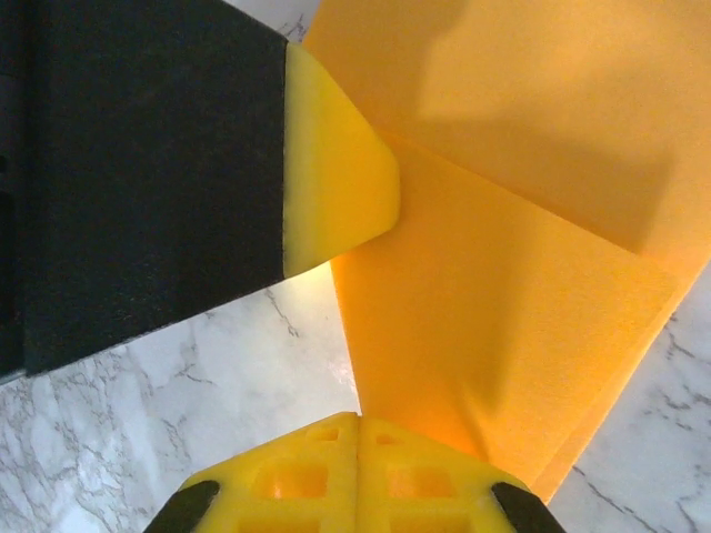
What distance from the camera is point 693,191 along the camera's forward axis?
6.9 centimetres

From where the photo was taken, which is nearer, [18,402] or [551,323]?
[551,323]

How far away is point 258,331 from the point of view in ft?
0.398

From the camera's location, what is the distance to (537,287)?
3.11 inches

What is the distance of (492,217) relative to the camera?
8.4cm

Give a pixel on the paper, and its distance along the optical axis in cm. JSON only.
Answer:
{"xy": [500, 300], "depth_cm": 8.2}

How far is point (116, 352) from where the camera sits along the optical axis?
16.1 centimetres

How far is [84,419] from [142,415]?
4.1 cm

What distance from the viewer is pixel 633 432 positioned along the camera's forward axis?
0.073 m

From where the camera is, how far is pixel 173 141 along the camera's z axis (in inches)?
2.22

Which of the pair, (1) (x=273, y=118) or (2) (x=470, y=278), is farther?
(2) (x=470, y=278)

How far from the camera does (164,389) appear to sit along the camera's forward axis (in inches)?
5.71

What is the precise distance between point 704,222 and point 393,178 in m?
0.053

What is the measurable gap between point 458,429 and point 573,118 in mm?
63

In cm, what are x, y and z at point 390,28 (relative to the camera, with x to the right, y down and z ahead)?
(0.8, -5.5, 9.9)

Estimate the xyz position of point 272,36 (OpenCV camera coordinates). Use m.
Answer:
(-0.012, -0.033, 0.061)

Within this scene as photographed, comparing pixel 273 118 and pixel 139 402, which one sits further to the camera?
pixel 139 402

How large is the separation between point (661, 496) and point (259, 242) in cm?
7.7
